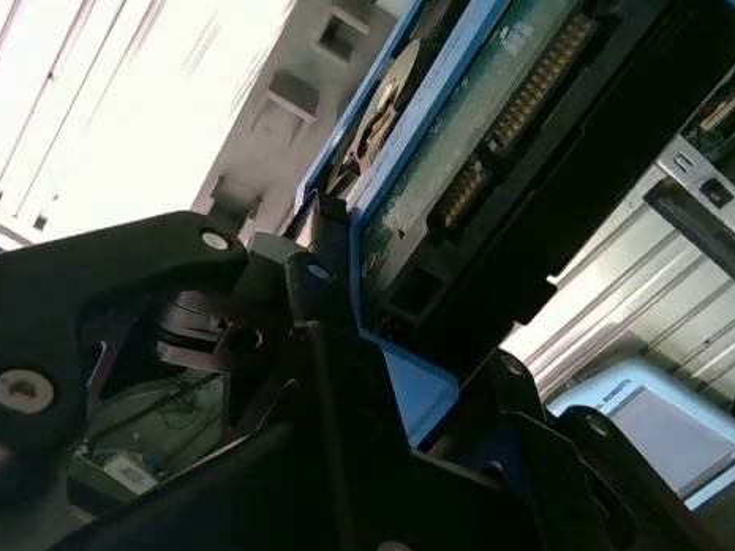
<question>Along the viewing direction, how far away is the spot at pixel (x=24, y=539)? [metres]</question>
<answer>0.061</answer>
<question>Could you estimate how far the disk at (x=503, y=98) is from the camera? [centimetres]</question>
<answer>11.8</answer>
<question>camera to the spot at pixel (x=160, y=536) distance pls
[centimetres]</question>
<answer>6.0</answer>
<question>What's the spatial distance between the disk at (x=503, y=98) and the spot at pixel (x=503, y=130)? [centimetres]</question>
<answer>0.6</answer>
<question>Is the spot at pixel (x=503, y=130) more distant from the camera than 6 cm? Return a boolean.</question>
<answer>True</answer>
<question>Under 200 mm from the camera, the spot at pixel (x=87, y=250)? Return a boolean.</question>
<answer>True</answer>
